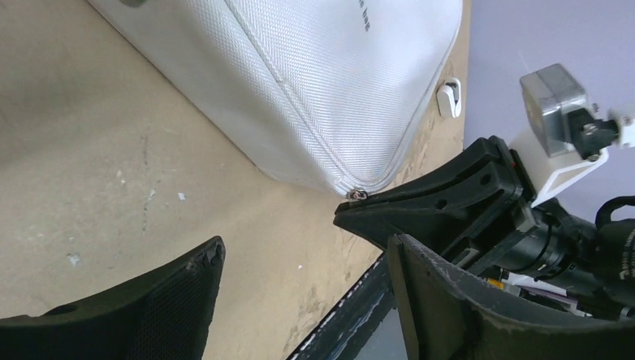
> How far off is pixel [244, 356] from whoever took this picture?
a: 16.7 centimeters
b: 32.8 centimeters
b: 32.8 centimeters
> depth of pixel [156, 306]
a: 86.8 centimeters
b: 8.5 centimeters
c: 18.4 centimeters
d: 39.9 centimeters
b: 8.5 centimeters
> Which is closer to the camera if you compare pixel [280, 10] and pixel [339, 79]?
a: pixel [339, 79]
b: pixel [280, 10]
b: pixel [280, 10]
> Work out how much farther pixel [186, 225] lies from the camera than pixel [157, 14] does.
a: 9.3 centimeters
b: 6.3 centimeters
a: 9.3 centimeters
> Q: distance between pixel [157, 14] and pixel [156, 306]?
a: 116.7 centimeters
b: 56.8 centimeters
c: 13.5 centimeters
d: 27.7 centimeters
c: 13.5 centimeters
